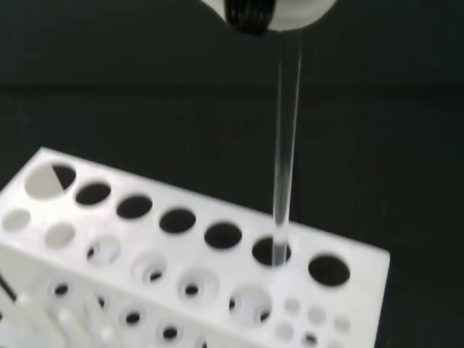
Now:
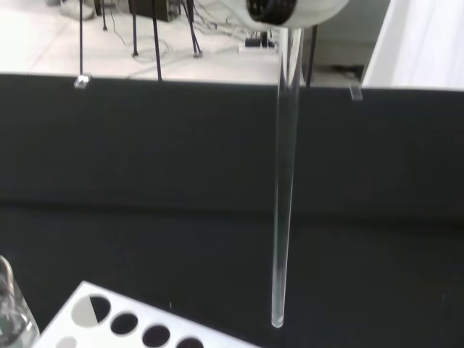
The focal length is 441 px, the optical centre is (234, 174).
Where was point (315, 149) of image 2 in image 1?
[337, 18]
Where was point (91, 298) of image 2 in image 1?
[54, 167]
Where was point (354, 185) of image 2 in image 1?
[386, 55]
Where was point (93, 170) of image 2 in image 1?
[70, 48]
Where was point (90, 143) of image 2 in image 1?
[66, 21]
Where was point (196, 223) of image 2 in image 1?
[194, 102]
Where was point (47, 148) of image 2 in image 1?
[16, 28]
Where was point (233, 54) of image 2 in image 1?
out of view
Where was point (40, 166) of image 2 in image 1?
[8, 46]
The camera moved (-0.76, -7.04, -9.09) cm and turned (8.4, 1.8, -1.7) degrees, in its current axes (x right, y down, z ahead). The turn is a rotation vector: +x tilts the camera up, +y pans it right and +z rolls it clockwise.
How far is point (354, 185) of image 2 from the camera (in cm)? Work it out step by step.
In image 1: (386, 55)
Lens distortion: small
With the camera's turn undone = (386, 55) rotated by (-8.4, -1.8, 1.7) degrees = (369, 127)
Disparity in y = 127 - 185 = -58 px
Pixels from centre = 127 - 174 = -47 px
Depth = (focal length * move down - pixels from centre * move ahead) / disparity = (441 * (-7.04) - (-47) * (-9.09)) / (-58) = (-3104.64 - 427.23) / (-58) = -3531.87 / (-58) = 60.9 cm
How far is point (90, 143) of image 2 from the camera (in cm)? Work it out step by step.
In image 1: (66, 21)
Lens distortion: small
With the camera's turn undone = (66, 21) rotated by (-8.4, -1.8, 1.7) degrees = (61, 84)
Disparity in y = 84 - 143 = -59 px
Pixels from centre = 84 - 174 = -90 px
Depth = (focal length * move down - pixels from centre * move ahead) / disparity = (441 * (-7.04) - (-90) * (-9.09)) / (-59) = (-3104.64 - 818.1) / (-59) = -3922.74 / (-59) = 66.5 cm
